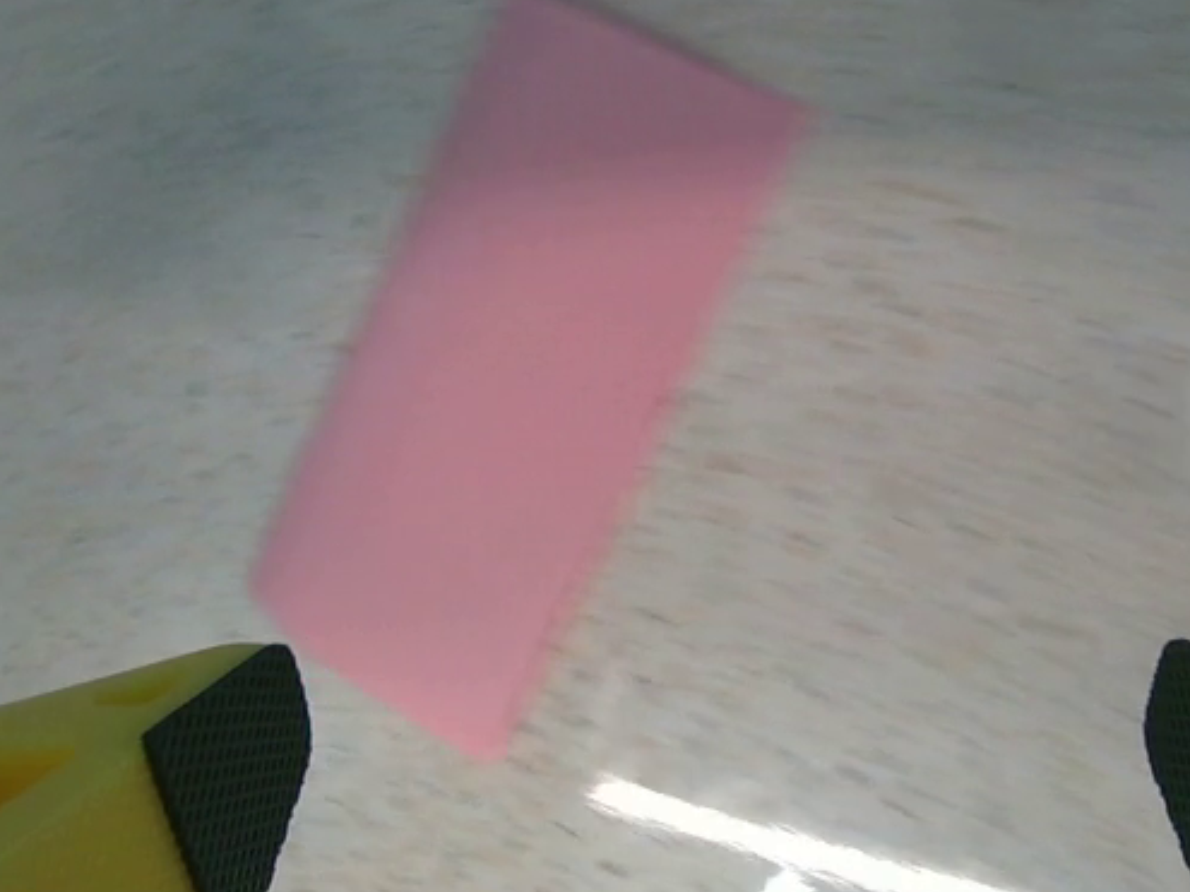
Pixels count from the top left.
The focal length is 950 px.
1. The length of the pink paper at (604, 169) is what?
19.8 cm
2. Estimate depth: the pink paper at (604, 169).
24.8 cm
